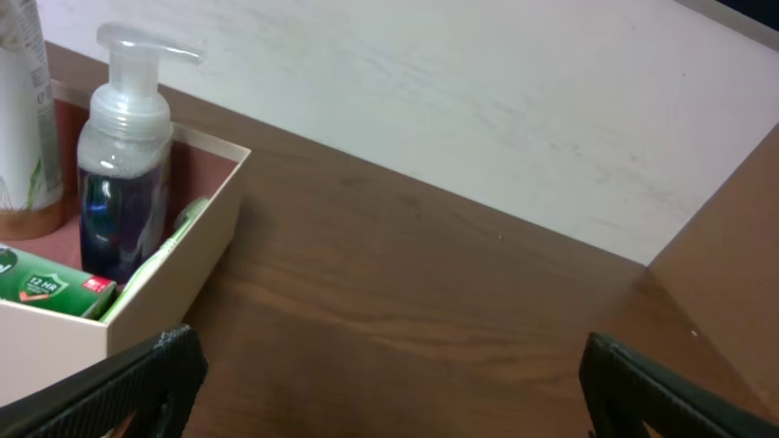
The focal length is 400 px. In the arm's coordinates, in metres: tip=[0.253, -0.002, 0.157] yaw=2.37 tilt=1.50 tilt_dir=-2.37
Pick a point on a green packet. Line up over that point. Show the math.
Green packet: at (44, 285)
Going straight down, the gripper lands: below the image
Gap right in the image ≈ -0.164 m
Gap up in the image ≈ 0.108 m
Image right, in the arm's axes = (cos(yaw), sin(yaw)) = (cos(2.37), sin(2.37)) = (-0.717, 0.697)
Image up, in the arm's axes = (-sin(yaw), cos(yaw)) = (-0.697, -0.717)
Move = gap right × image right + gap up × image up = -0.164 × (-0.717, 0.697) + 0.108 × (-0.697, -0.717) = (0.042, -0.192) m
New position = tip + move = (0.253, -0.002) + (0.042, -0.192) = (0.295, -0.194) m
Distance to move = √(0.042² + (-0.192)²) = 0.197 m
Lined up before moving (within 0.02 m)? 0.197 ≥ 0.02, so no
